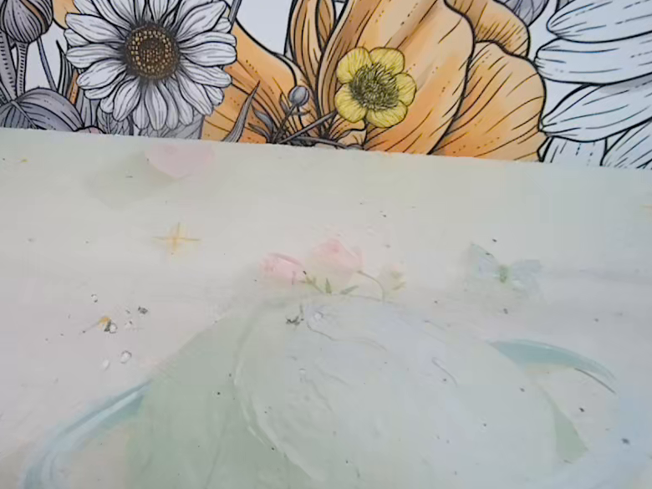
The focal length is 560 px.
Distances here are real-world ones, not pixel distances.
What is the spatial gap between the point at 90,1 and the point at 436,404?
0.343 meters

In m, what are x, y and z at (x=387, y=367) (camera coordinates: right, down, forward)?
(0.027, 0.057, 0.286)

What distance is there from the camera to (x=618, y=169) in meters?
0.470

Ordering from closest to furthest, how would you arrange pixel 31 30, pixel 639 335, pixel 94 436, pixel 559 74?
pixel 94 436
pixel 639 335
pixel 31 30
pixel 559 74

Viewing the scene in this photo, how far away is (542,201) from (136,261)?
0.278 metres

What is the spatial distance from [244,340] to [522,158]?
0.966 ft

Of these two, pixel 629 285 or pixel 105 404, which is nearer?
pixel 105 404

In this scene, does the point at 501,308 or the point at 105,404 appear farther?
the point at 501,308

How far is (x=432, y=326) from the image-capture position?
12.35 inches

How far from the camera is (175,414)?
24.4 cm

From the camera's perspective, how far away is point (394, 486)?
23.7cm

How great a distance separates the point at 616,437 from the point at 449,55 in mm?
263

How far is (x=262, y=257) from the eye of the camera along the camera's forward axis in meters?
0.339

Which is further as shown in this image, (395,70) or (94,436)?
(395,70)

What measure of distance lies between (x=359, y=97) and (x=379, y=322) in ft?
0.650

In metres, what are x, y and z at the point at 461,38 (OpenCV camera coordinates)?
(0.089, -0.133, 0.429)

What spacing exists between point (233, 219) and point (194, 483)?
180 millimetres

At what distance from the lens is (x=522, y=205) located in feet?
1.375

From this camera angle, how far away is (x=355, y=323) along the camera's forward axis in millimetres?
307

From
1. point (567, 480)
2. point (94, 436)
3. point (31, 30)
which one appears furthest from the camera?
point (31, 30)

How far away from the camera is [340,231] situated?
369mm

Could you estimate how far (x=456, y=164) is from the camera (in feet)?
1.489

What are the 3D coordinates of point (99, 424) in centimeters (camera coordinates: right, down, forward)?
(-10.1, 7.5, 23.3)
